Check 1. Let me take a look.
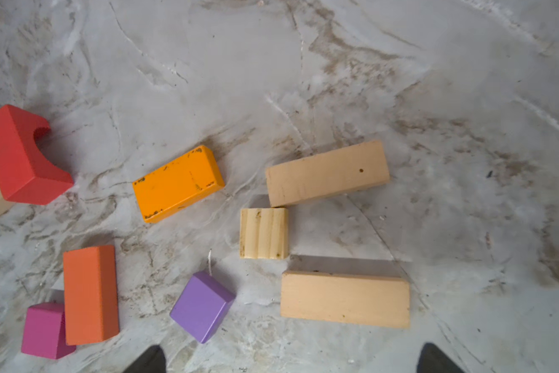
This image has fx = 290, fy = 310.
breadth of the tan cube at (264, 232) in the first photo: 31 millimeters
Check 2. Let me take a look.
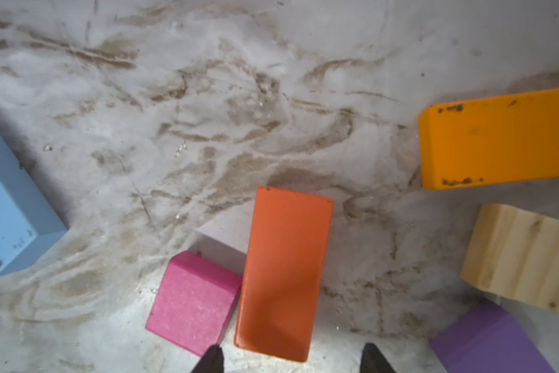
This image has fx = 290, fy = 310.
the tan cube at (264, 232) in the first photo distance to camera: 179 millimeters
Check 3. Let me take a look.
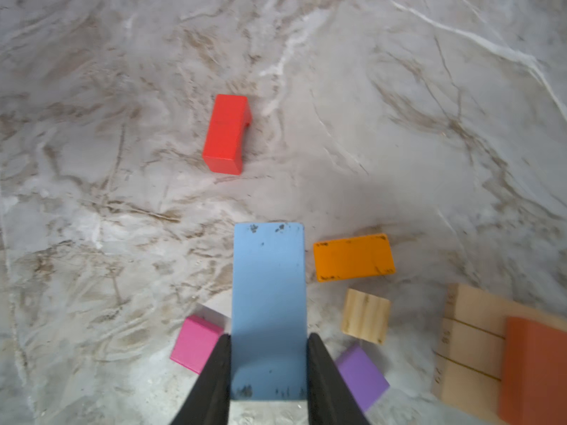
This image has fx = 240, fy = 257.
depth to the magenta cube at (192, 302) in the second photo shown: 112 millimeters
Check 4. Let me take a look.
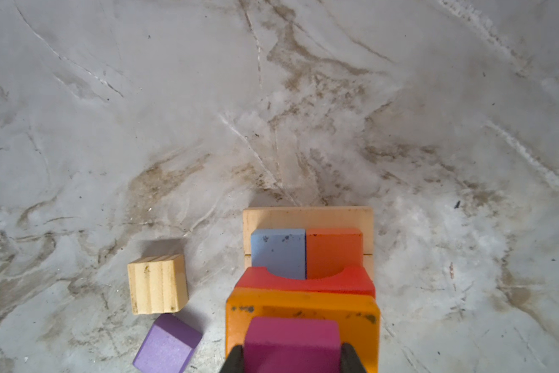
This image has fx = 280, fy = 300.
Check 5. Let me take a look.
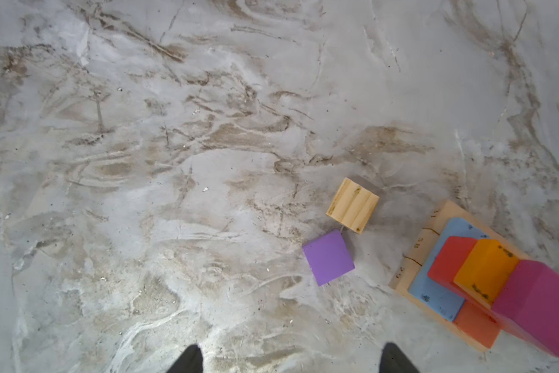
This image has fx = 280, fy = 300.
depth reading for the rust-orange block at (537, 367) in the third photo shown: 144 millimeters
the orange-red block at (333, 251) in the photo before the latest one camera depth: 147 millimeters
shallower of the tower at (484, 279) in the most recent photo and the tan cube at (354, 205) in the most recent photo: the tower
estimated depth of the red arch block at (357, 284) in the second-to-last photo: 123 millimeters
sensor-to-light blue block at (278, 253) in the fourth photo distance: 149 millimeters
